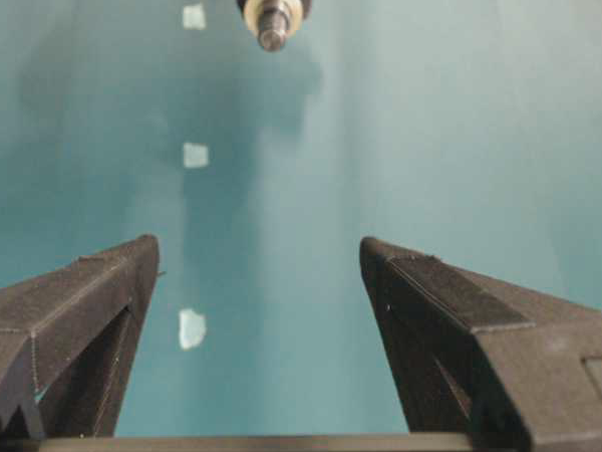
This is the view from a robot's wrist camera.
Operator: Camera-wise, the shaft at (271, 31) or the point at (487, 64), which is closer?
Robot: shaft at (271, 31)
